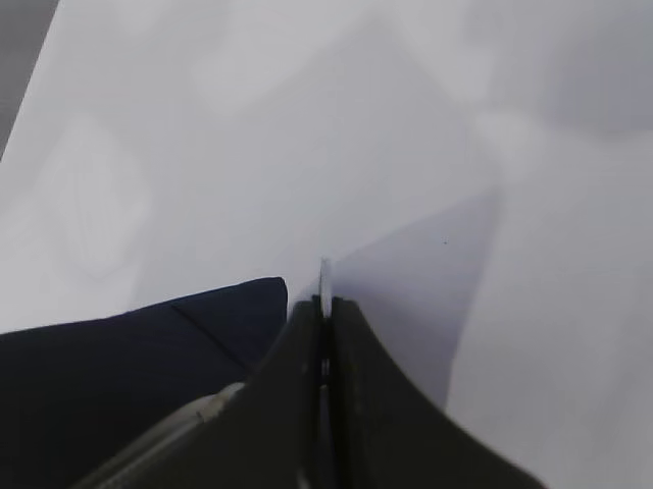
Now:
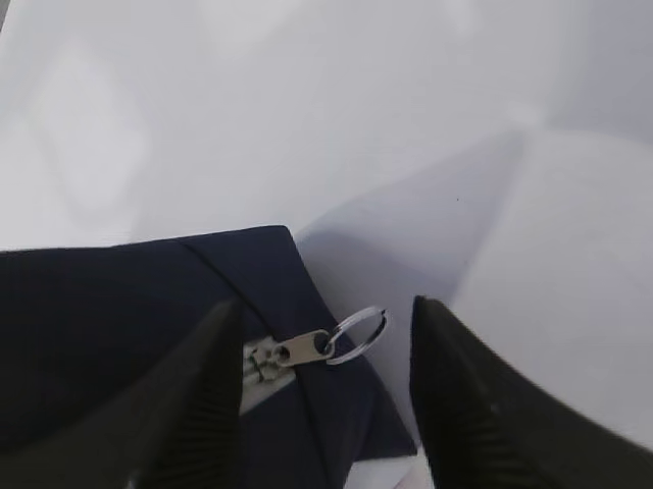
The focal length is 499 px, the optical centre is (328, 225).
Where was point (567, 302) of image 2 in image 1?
[542, 328]
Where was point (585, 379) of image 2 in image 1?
[563, 398]
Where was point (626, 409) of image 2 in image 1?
[602, 422]
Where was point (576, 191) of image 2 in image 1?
[541, 230]
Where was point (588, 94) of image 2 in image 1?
[544, 147]
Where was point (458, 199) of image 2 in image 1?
[440, 242]
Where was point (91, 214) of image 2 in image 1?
[98, 273]
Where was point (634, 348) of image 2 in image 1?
[603, 367]
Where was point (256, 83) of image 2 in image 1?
[255, 147]
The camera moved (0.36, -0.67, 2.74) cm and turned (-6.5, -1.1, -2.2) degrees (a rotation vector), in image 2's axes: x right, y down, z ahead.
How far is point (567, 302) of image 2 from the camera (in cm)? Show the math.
Same point in image 1: (542, 328)
Lens distortion: small
Without the rotation = (542, 328) rotated by (6.5, 1.1, 2.2) degrees = (547, 279)
Disparity in y = 279 - 302 = -23 px
Pixels from centre = 279 - 225 = 54 px
Depth = (focal length × move down - pixels from centre × move ahead) / disparity = (499 × (-0.67) - 54 × 2.74) / (-23) = (-334.33 - 147.96) / (-23) = -482.29 / (-23) = 21.0 cm
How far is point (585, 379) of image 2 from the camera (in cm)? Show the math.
Same point in image 1: (563, 398)
Lens distortion: small
Without the rotation = (563, 398) rotated by (6.5, 1.1, 2.2) degrees = (561, 347)
Disparity in y = 347 - 379 = -32 px
Pixels from centre = 347 - 225 = 122 px
Depth = (focal length × move down - pixels from centre × move ahead) / disparity = (499 × (-0.67) - 122 × 2.74) / (-32) = (-334.33 - 334.28) / (-32) = -668.61 / (-32) = 20.9 cm
